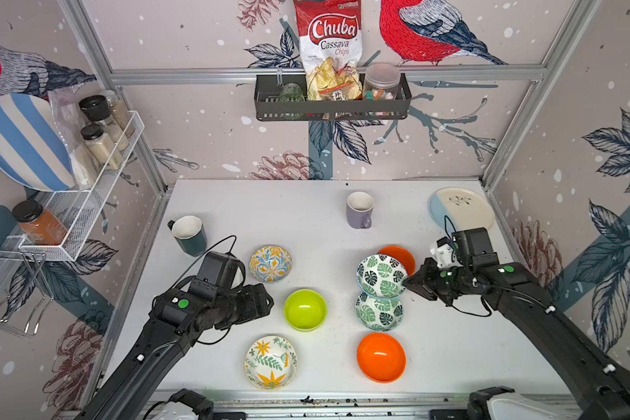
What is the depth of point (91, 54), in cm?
87.2
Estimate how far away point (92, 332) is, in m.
0.888
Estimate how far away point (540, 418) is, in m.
0.525
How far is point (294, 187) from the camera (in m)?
1.254
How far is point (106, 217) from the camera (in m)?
0.966
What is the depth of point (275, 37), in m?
0.904
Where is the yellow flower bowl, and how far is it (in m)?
(271, 363), 0.829 m
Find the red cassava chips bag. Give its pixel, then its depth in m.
(330, 30), 0.805 m
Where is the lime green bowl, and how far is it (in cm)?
(305, 311), 90.0 cm
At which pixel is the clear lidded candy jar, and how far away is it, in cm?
(382, 80), 83.0 cm
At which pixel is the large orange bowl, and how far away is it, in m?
(381, 356), 0.825 m
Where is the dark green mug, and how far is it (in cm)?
(188, 231), 102.4 cm
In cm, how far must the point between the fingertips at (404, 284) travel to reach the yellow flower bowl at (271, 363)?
37.1
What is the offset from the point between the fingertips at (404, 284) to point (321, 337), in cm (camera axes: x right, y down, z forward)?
-19.3, 15.0, 6.8
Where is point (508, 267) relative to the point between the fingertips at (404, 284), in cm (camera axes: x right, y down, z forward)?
11.8, -7.6, -22.2
